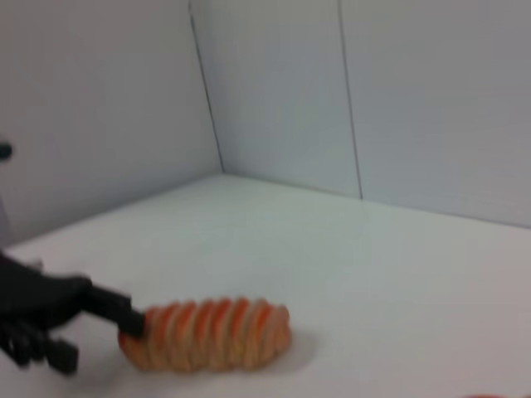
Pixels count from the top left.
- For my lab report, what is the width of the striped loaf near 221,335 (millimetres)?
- 53 millimetres
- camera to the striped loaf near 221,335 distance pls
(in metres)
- 0.390 metres
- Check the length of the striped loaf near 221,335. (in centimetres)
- 14.4 centimetres
